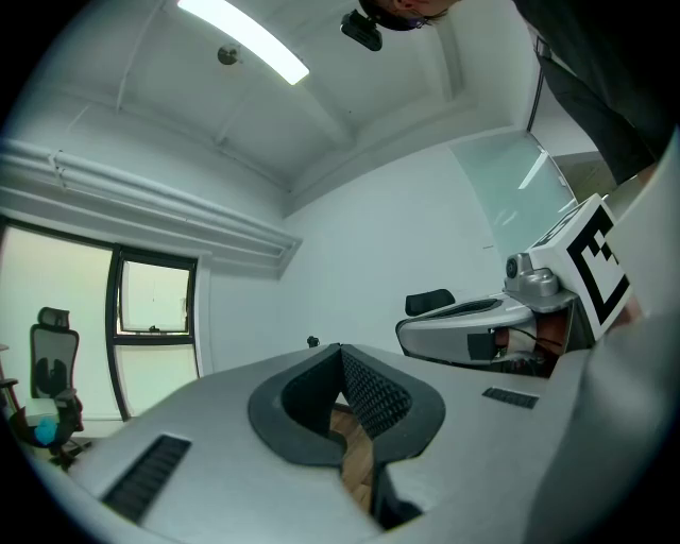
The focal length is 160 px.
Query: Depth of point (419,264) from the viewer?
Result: Around 129.3cm
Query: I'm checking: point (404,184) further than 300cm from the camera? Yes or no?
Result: No
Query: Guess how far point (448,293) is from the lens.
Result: Around 106.4cm
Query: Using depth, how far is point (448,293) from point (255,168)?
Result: Around 292.0cm
